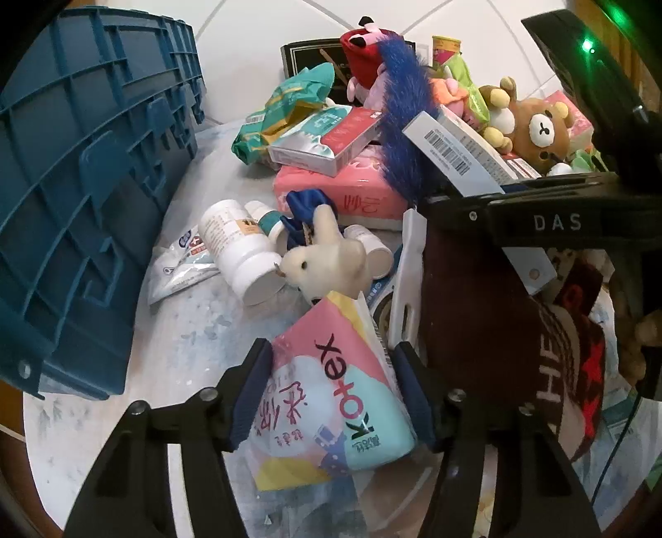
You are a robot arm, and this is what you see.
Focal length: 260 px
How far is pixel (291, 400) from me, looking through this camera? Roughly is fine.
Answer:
4 inches
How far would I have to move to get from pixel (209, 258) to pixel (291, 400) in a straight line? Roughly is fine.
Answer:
6 inches
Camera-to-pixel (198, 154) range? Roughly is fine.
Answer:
17 inches
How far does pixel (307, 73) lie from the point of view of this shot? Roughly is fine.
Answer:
8 inches
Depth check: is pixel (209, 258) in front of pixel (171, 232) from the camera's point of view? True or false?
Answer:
True
